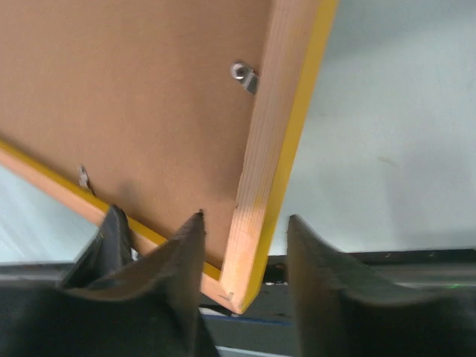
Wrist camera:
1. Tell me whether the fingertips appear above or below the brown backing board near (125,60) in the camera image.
In the camera image, the fingertips are below the brown backing board near (125,60).
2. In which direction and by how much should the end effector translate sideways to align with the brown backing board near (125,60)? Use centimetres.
About 7.3 centimetres to the left.
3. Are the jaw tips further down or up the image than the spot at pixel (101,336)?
The jaw tips are further up in the image.
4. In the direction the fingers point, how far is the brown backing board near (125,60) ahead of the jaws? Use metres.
Roughly 0.100 metres ahead of the tips.
